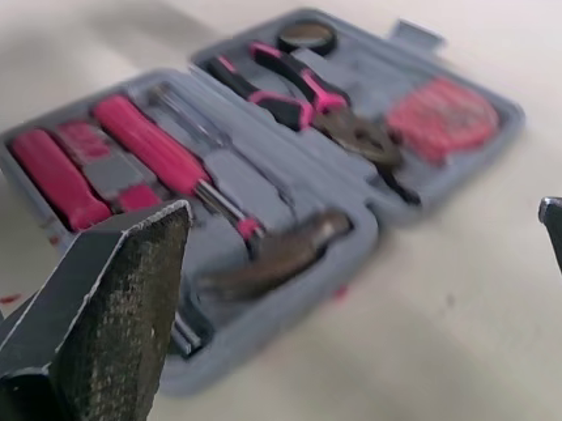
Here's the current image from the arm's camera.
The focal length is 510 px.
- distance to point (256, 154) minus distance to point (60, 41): -0.128 m
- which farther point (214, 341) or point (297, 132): point (297, 132)
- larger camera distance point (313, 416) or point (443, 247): point (443, 247)
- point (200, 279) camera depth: 0.226 m
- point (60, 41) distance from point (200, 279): 0.284 m
